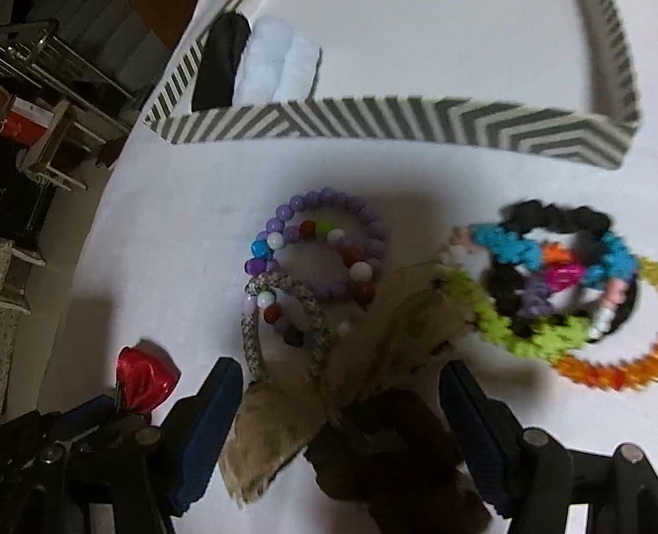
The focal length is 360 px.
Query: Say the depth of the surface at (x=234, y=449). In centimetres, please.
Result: 12.7
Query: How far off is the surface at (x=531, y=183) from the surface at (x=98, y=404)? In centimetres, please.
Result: 29.4
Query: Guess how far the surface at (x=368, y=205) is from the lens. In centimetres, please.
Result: 17.4
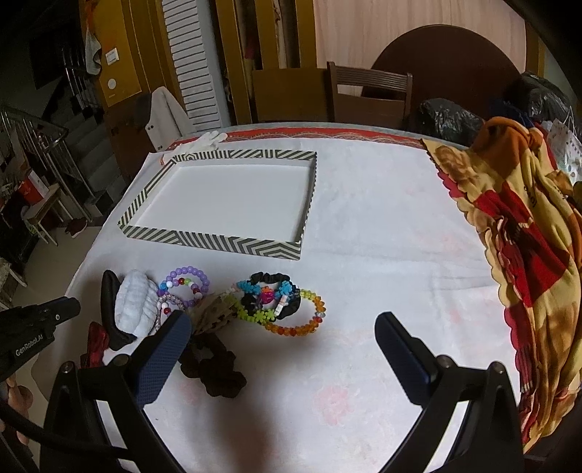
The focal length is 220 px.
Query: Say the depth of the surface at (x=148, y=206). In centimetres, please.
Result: 39.2
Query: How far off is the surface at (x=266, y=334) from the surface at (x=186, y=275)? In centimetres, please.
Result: 13.8
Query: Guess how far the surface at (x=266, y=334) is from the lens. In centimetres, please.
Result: 23.2
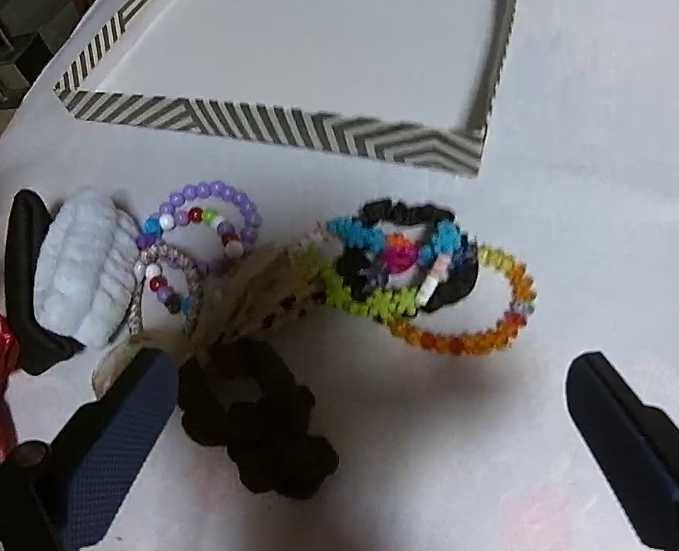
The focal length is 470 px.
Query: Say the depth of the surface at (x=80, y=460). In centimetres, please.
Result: 7.0
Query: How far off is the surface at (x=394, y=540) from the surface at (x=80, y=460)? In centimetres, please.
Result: 15.3
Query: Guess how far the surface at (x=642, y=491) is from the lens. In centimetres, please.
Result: 6.7
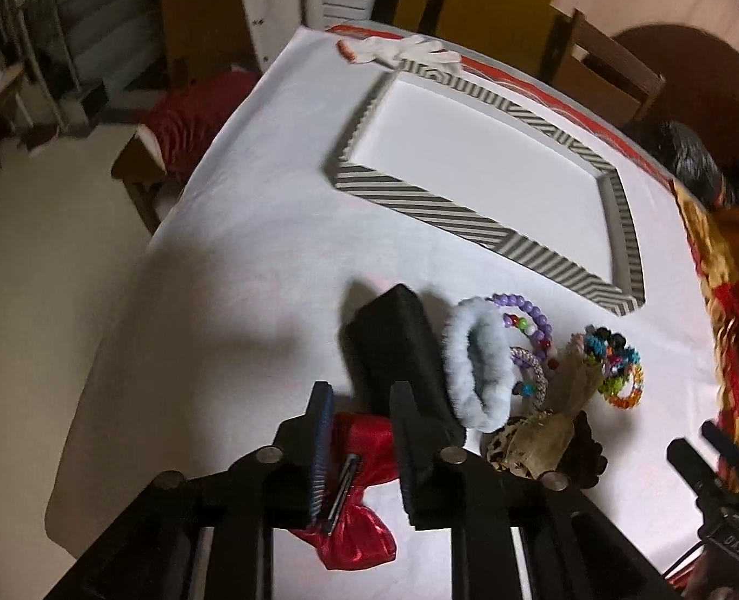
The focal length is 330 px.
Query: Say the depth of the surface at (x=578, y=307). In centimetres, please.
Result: 28.1
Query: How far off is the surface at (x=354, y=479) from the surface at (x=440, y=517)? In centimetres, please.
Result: 11.5
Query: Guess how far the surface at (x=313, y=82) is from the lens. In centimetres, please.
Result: 33.7
